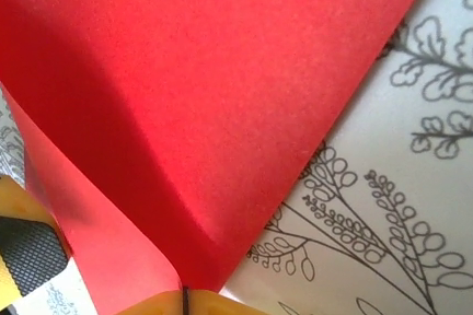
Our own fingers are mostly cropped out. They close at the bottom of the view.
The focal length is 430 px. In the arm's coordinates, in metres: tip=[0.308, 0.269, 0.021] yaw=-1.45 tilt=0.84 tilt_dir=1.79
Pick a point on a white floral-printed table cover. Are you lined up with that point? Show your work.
White floral-printed table cover: at (392, 253)
Where the gripper would land, going straight down: (210, 292)
Error right in the image ≈ 0.033 m
Error up in the image ≈ 0.032 m
Image right, in the arm's axes = (cos(yaw), sin(yaw)) = (cos(-1.45), sin(-1.45)) = (0.121, -0.993)
Image up, in the arm's axes = (-sin(yaw), cos(yaw)) = (0.993, 0.121)
Move = error right × image right + error up × image up = 0.033 × (0.121, -0.993) + 0.032 × (0.993, 0.121) = (0.036, -0.029) m
New position = tip + move = (0.308, 0.269) + (0.036, -0.029) = (0.344, 0.240) m
Distance to move = √(0.036² + (-0.029)²) = 0.046 m
Lined up (within 0.02 m)? 0.046 ≥ 0.02, so no
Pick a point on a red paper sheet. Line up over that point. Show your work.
Red paper sheet: at (183, 34)
Where the gripper would land, going straight down: (210, 292)
Error right in the image ≈ -0.009 m
Error up in the image ≈ 0.058 m
Image right, in the arm's axes = (cos(yaw), sin(yaw)) = (cos(-1.45), sin(-1.45)) = (0.121, -0.993)
Image up, in the arm's axes = (-sin(yaw), cos(yaw)) = (0.993, 0.121)
Move = error right × image right + error up × image up = -0.009 × (0.121, -0.993) + 0.058 × (0.993, 0.121) = (0.057, 0.016) m
New position = tip + move = (0.308, 0.269) + (0.057, 0.016) = (0.365, 0.285) m
Distance to move = √(0.057² + 0.016²) = 0.059 m
Lined up already (within 0.02 m)? 0.059 ≥ 0.02, so no
